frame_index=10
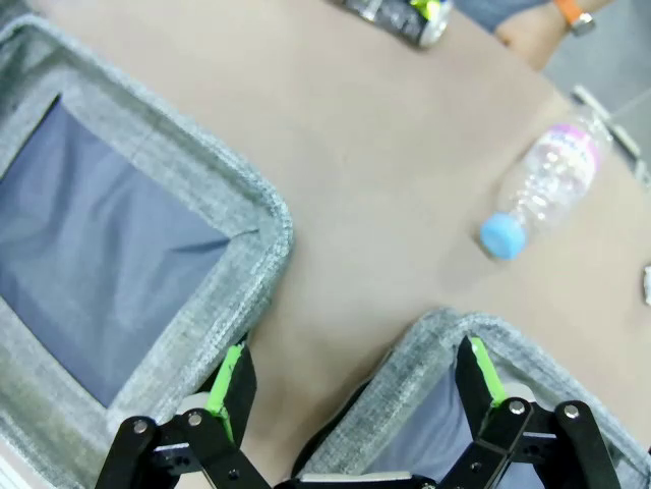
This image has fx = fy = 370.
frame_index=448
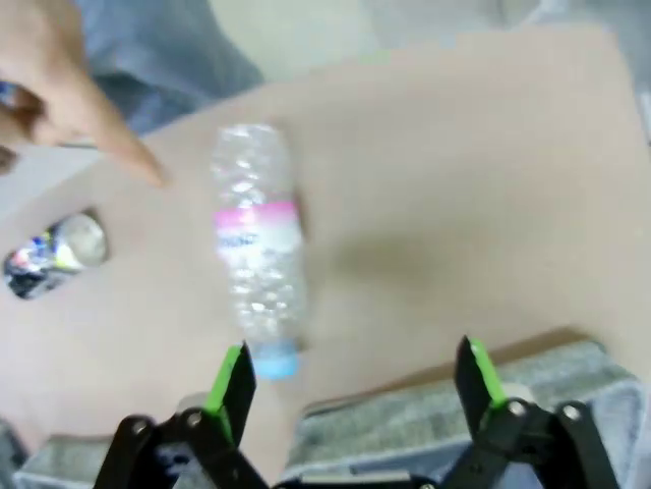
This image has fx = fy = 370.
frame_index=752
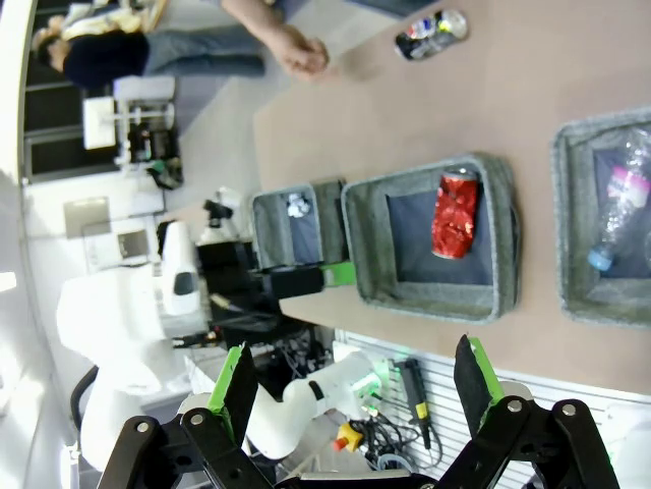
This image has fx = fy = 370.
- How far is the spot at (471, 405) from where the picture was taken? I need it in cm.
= 11.5
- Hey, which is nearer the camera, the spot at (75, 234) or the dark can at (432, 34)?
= dark can at (432, 34)
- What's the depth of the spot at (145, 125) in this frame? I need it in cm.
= 461.1
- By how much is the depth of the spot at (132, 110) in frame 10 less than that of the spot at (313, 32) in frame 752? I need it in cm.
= 184.6
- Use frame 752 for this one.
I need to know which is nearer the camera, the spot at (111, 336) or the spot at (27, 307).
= spot at (111, 336)
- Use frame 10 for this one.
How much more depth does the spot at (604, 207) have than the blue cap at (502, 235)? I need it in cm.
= 5.1
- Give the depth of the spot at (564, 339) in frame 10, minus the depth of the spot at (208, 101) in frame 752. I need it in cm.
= -344.3
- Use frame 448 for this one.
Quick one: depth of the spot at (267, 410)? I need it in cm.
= 29.5
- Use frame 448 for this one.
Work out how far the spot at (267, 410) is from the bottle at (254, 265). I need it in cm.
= 14.3
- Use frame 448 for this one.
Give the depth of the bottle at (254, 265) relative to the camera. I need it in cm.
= 22.3
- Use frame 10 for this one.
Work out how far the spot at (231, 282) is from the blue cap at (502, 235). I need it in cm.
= 18.1
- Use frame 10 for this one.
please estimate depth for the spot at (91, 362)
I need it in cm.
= 22.4
